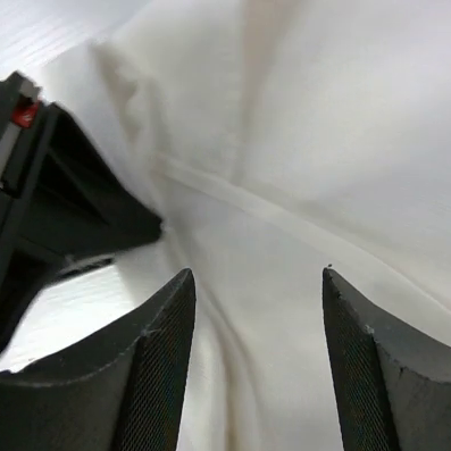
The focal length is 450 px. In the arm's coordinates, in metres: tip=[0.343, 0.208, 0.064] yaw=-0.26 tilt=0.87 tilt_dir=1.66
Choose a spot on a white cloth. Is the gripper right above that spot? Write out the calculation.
White cloth: at (399, 116)
Where the gripper would land: (303, 258)
Error right in the picture ≈ 0.041 m
Error up in the picture ≈ 0.059 m
Picture right, in the arm's axes = (cos(yaw), sin(yaw)) = (cos(-0.26), sin(-0.26)) = (0.966, -0.257)
Picture up, in the arm's axes = (-sin(yaw), cos(yaw)) = (0.257, 0.966)
Move = error right × picture right + error up × picture up = 0.041 × (0.966, -0.257) + 0.059 × (0.257, 0.966) = (0.055, 0.046) m
Target = tip + move = (0.343, 0.208) + (0.055, 0.046) = (0.398, 0.254) m
Distance to move = √(0.055² + 0.046²) = 0.072 m
Lined up (within 0.02 m)? 0.072 ≥ 0.02, so no
